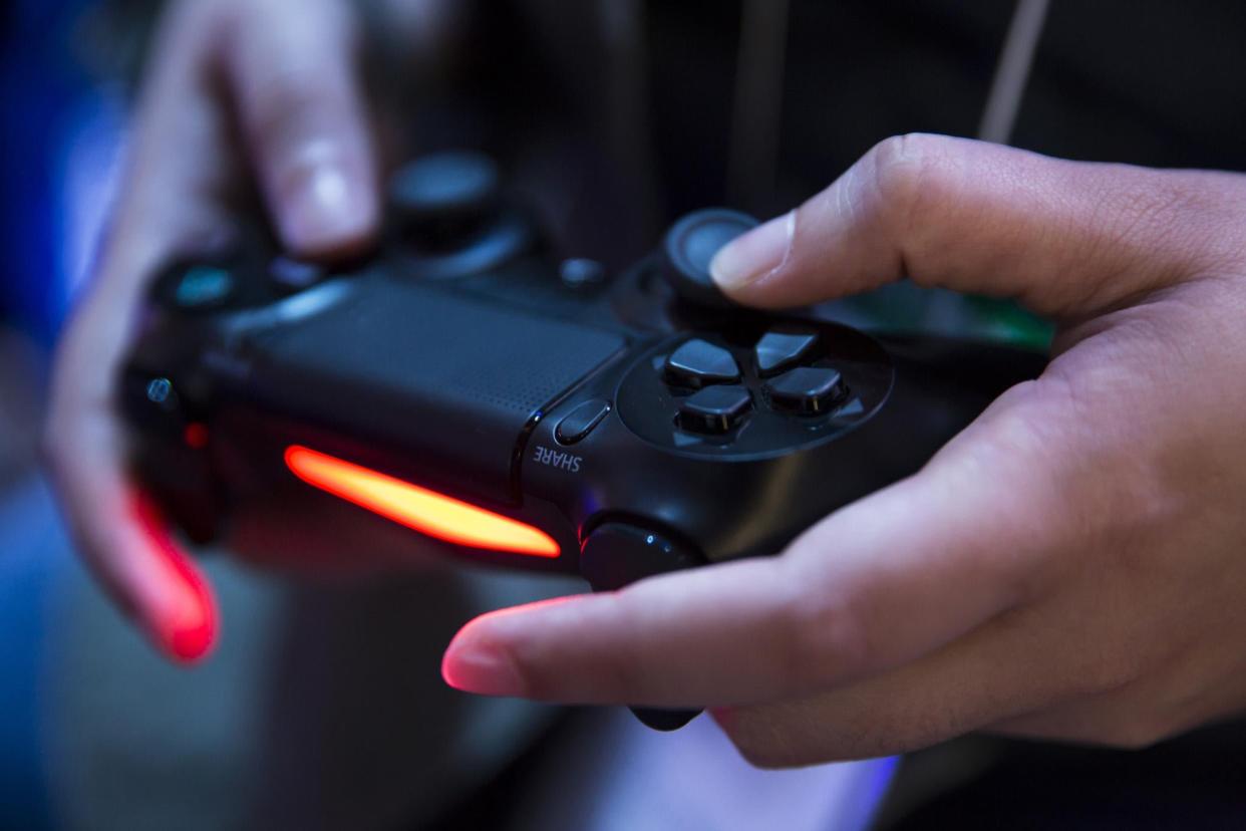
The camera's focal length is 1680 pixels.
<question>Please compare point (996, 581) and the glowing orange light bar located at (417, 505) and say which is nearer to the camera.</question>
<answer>point (996, 581)</answer>
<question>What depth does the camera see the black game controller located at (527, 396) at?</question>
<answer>~22.6 cm</answer>
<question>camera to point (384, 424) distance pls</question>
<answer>~23.1 cm</answer>
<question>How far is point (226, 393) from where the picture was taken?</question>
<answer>~25.3 cm</answer>
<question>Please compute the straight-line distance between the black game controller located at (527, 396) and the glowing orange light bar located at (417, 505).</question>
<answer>~2.6 cm</answer>
